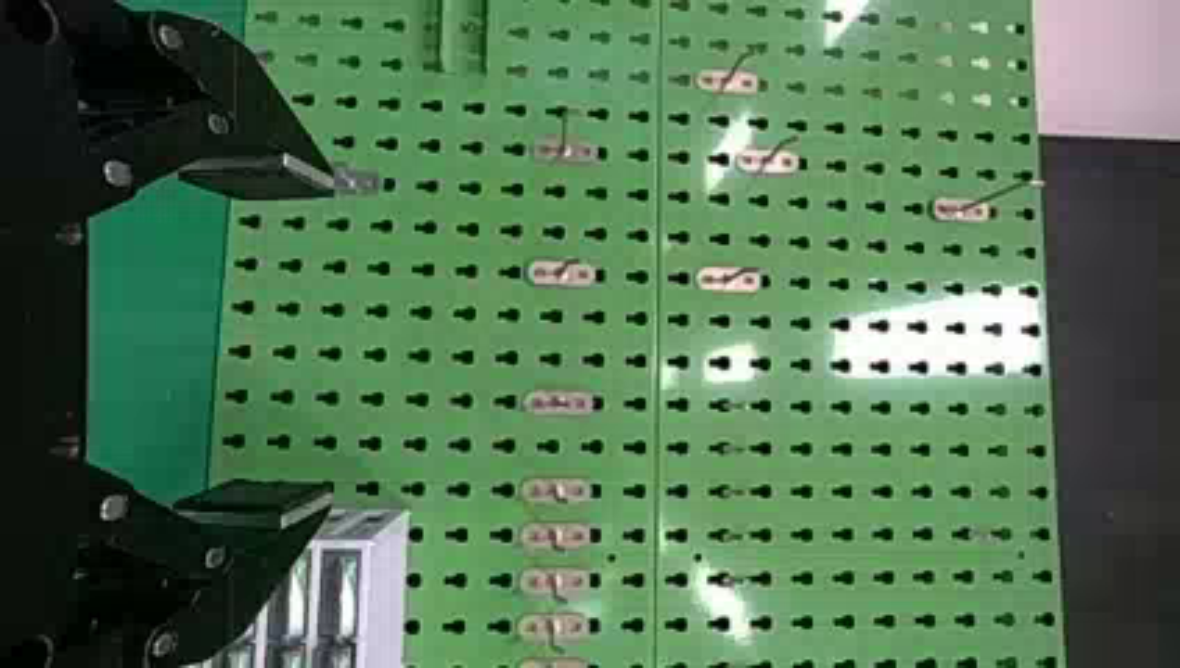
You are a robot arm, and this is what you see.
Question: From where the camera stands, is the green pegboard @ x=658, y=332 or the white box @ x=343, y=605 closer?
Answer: The white box.

